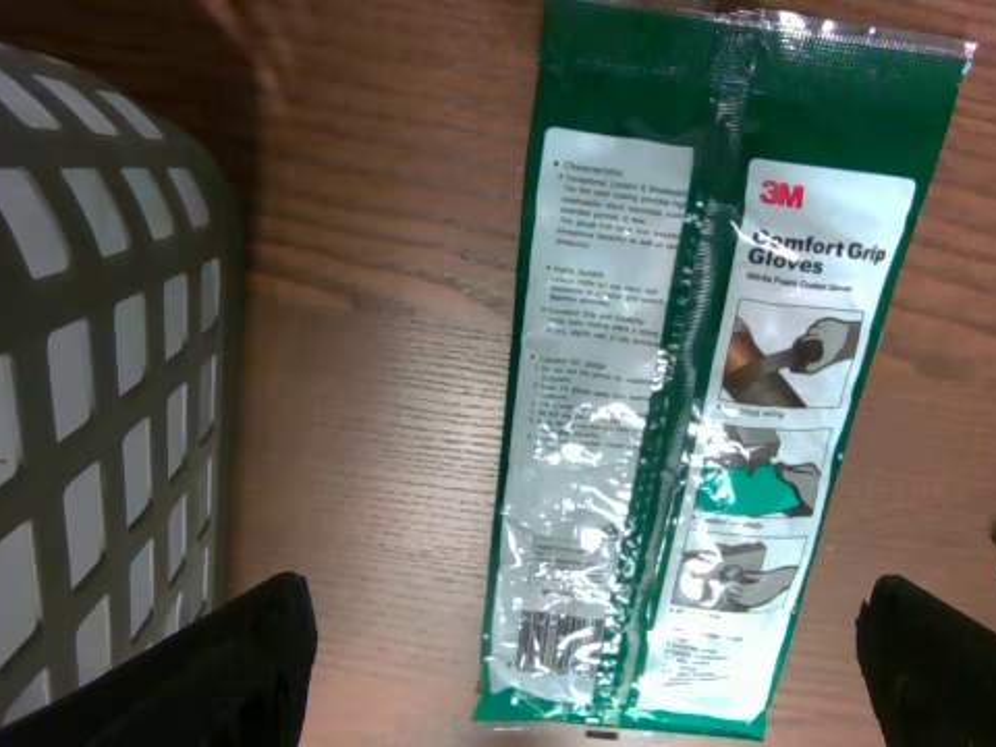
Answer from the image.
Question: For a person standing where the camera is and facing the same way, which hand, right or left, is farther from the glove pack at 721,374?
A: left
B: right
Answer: A: left

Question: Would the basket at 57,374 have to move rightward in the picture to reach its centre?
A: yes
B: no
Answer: A: yes

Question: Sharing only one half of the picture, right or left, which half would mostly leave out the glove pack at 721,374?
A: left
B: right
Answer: A: left

